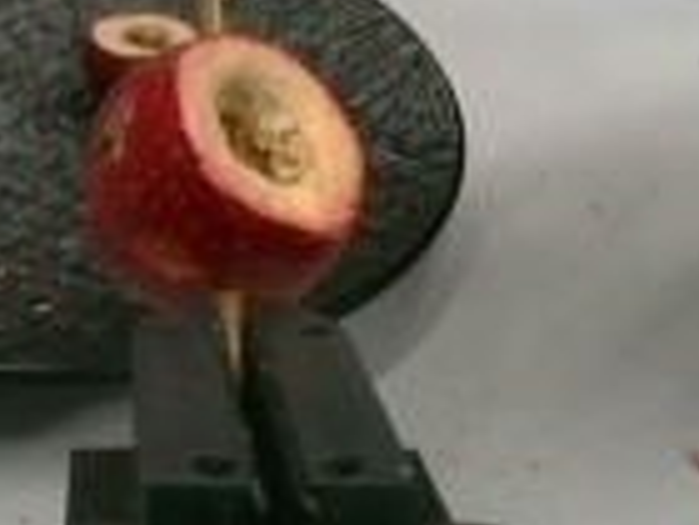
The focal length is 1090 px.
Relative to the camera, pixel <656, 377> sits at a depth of 24.7 cm.
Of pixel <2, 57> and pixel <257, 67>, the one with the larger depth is pixel <2, 57>.
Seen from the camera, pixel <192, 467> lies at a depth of 7.9 cm.
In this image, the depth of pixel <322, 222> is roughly 11.9 cm.
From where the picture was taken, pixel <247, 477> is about 7.8 cm away.
